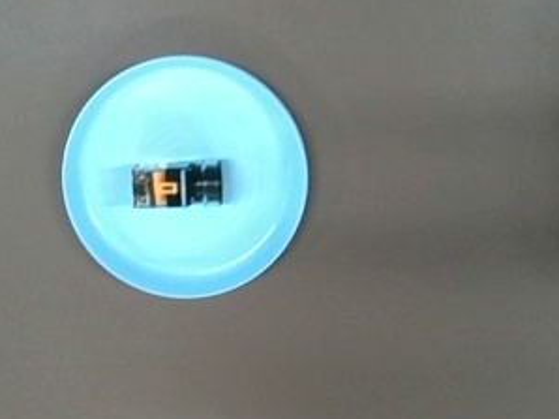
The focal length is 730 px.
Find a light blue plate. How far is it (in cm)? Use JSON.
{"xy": [181, 106], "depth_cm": 55.4}
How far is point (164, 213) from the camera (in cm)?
57.1
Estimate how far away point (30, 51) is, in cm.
55.1
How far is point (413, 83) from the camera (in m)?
0.55
